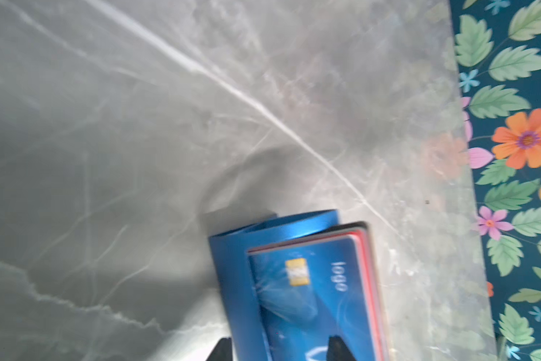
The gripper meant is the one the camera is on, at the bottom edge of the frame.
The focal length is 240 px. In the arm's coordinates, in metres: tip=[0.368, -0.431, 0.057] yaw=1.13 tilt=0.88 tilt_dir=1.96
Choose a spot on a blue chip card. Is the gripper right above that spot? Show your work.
Blue chip card: pixel (306, 301)
Going straight down, the gripper lands at: (254, 338)
Gap right in the image ≈ 0.012 m
Gap up in the image ≈ 0.016 m
Image right, in the arm's axes = (cos(yaw), sin(yaw)) = (cos(1.13), sin(1.13)) = (0.427, 0.904)
Image up, in the arm's axes = (-sin(yaw), cos(yaw)) = (-0.904, 0.427)
Move = gap right × image right + gap up × image up = 0.012 × (0.427, 0.904) + 0.016 × (-0.904, 0.427) = (-0.009, 0.018) m
Target = tip + move = (0.368, -0.431) + (-0.009, 0.018) = (0.359, -0.413) m
Length of the move = √((-0.009)² + 0.018²) = 0.02012 m
Lined up (within 0.02 m)? 0.02012 ≥ 0.02, so no
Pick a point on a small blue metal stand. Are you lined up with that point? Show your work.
Small blue metal stand: pixel (229, 262)
Going straight down, the gripper lands at: (254, 338)
Gap right in the image ≈ -0.010 m
Gap up in the image ≈ 0.031 m
Image right, in the arm's axes = (cos(yaw), sin(yaw)) = (cos(1.13), sin(1.13)) = (0.427, 0.904)
Image up, in the arm's axes = (-sin(yaw), cos(yaw)) = (-0.904, 0.427)
Move = gap right × image right + gap up × image up = -0.010 × (0.427, 0.904) + 0.031 × (-0.904, 0.427) = (-0.032, 0.004) m
Target = tip + move = (0.368, -0.431) + (-0.032, 0.004) = (0.336, -0.427) m
Length of the move = √((-0.032)² + 0.004²) = 0.032 m
Lined up (within 0.02 m)? 0.032 ≥ 0.02, so no
